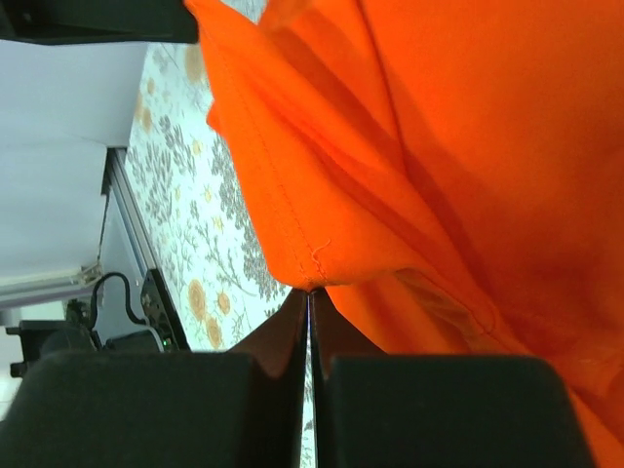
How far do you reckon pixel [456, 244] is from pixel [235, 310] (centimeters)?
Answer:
20.5
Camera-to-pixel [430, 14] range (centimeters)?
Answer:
15.4
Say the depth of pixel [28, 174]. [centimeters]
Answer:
51.9
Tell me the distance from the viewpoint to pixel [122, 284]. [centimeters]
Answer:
56.6
